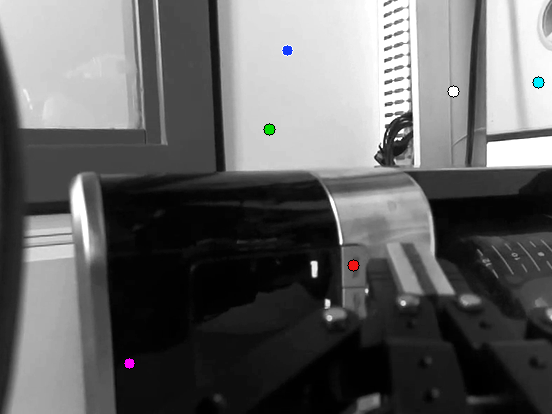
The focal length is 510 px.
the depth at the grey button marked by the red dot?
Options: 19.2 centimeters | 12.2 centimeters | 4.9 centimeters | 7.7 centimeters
19.2 centimeters
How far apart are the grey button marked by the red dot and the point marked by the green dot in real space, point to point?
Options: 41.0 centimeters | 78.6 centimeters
41.0 centimeters
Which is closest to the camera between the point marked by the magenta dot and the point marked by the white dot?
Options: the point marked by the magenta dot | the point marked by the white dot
the point marked by the magenta dot
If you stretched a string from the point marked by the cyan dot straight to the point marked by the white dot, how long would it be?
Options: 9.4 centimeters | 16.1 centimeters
9.4 centimeters
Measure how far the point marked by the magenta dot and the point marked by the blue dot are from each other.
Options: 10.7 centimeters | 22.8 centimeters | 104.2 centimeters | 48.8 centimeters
48.8 centimeters
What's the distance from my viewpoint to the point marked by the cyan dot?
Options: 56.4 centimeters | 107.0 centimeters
56.4 centimeters
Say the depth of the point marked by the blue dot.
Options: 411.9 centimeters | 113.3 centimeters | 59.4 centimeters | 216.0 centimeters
59.4 centimeters
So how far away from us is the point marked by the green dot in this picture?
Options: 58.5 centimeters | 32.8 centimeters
58.5 centimeters
